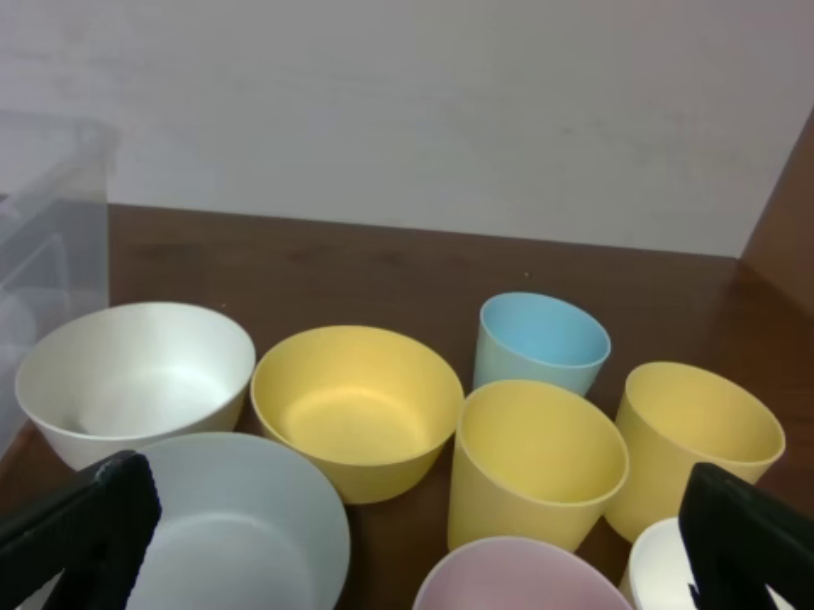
In the photo, compared with the yellow cup at (541, 463), is the blue cup at (545, 341) down or up?
up

In terms of the image's left and right, which way does the yellow bowl at (356, 392) go to reach the yellow cup at (541, 463)?
right

State whether the yellow bowl at (356, 392) lies to the right or left of the blue cup at (545, 341) as seen in the image.
left

